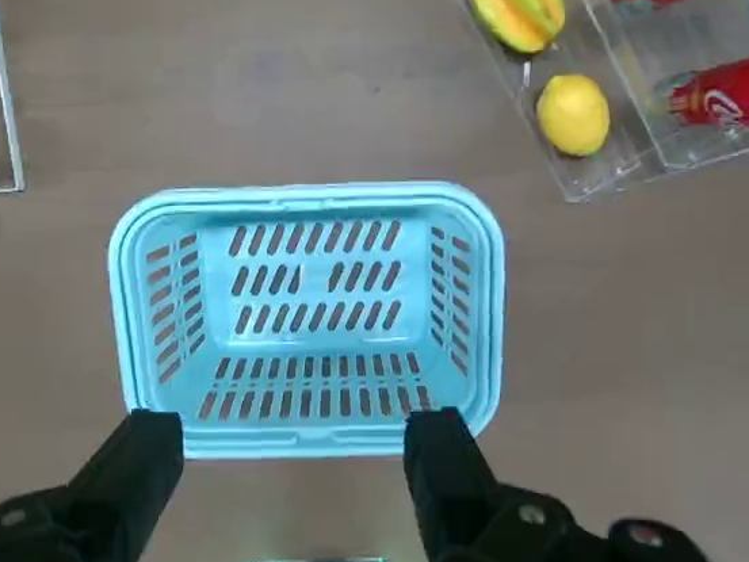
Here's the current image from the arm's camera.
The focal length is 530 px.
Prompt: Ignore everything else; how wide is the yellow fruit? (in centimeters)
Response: 7.1 centimetres

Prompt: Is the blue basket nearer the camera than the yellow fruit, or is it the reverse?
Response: The yellow fruit

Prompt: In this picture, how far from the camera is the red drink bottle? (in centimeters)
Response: 40.5 centimetres

